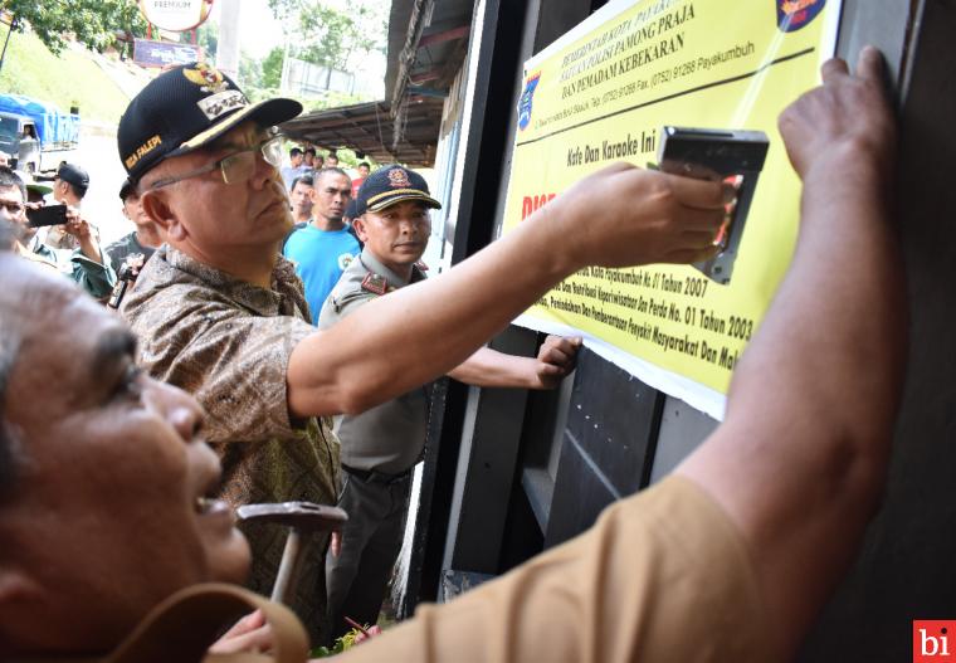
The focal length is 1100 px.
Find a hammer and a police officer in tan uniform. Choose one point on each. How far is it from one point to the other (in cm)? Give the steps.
Hammer: at (297, 530), depth ≈ 113.2 cm
Police officer in tan uniform: at (405, 414), depth ≈ 228.6 cm
Gap in the image plane ≈ 4.8 cm
Depth gap = 228.6 − 113.2 = 115.4 cm
Straight-line distance = √(gap in the image plane² + depth gap²) = √(4.8² + 115.4²) = 115.5 cm
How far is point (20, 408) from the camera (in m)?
0.807
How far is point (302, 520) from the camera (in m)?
1.126
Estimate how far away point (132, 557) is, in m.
0.836
